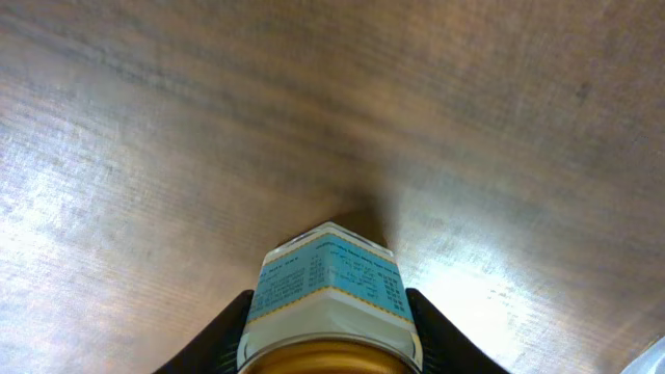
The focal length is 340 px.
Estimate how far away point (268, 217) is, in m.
0.102
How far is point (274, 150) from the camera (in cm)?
9.4
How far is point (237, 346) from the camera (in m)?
0.073
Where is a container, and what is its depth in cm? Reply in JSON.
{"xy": [330, 325], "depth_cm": 6.7}
